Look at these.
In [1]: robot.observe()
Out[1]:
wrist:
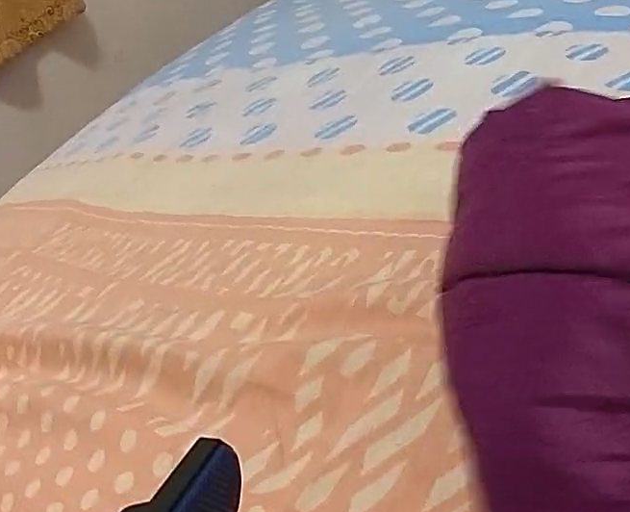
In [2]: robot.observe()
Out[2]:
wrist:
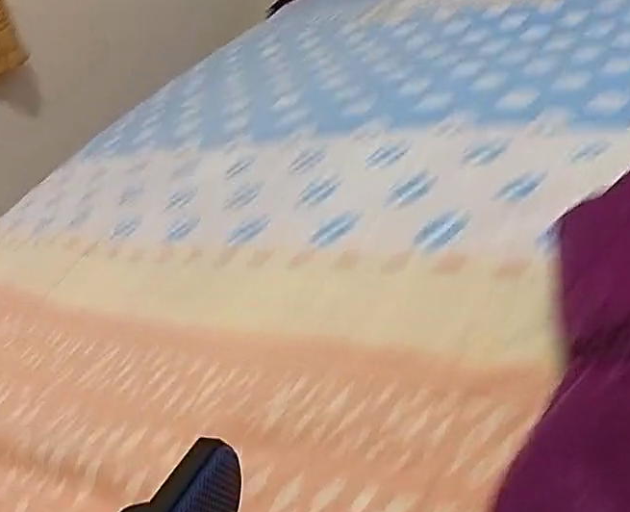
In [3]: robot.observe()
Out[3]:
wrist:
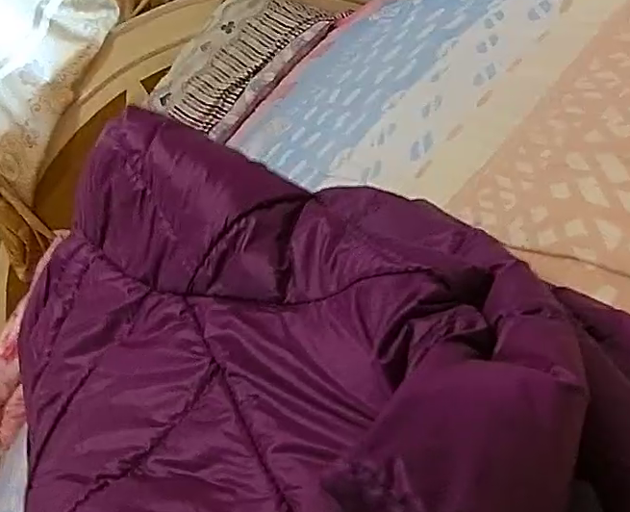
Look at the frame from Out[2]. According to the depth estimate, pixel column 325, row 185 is 42.9 centimetres from the camera.
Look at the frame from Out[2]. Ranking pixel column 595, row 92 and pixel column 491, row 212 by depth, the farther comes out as pixel column 595, row 92.
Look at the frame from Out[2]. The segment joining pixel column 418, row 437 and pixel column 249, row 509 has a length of 7.7 centimetres.
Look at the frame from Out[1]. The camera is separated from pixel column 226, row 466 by 11.3 centimetres.
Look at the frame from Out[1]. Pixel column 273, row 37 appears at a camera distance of 64.6 centimetres.
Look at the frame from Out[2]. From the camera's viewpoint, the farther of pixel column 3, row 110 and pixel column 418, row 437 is pixel column 3, row 110.
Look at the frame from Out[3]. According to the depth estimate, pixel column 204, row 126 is 150.3 centimetres from the camera.
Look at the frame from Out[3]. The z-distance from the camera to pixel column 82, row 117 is 169.1 centimetres.
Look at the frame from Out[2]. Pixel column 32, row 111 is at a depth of 149.3 centimetres.
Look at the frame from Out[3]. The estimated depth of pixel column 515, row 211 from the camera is 25.8 centimetres.
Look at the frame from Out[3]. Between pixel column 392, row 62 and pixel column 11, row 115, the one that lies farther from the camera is pixel column 11, row 115.
